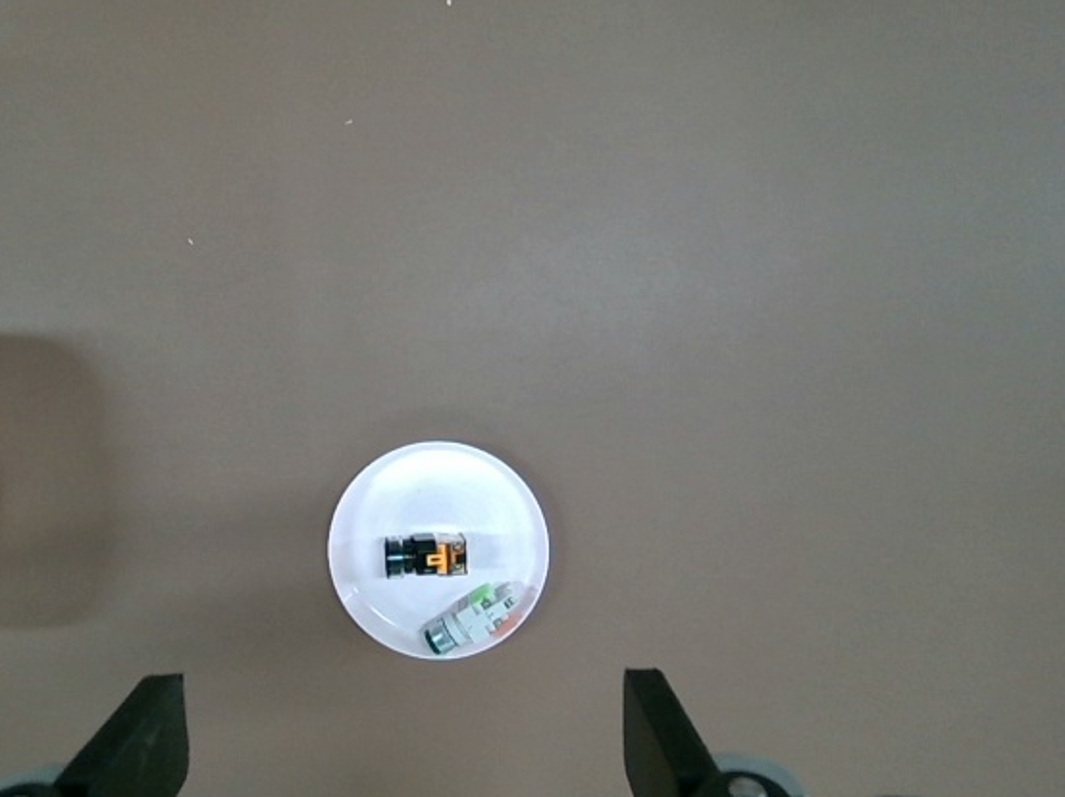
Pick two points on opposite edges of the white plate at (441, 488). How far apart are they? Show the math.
Physical size ≈ 18.5 cm
Edge pixels: (328, 551), (547, 551)
Size in the image = 547 - 328 = 219 px
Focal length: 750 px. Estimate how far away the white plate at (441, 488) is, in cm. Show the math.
Depth = focal length · physical size / size in the image = 750 · 18.5 / 219 = 63.4 cm
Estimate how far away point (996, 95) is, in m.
0.61
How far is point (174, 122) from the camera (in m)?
0.63
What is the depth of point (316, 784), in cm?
65.3
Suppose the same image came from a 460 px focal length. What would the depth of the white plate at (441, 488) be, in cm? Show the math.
Depth = focal length · physical size / size in the image = 460 · 18.5 / 219 = 38.9 cm
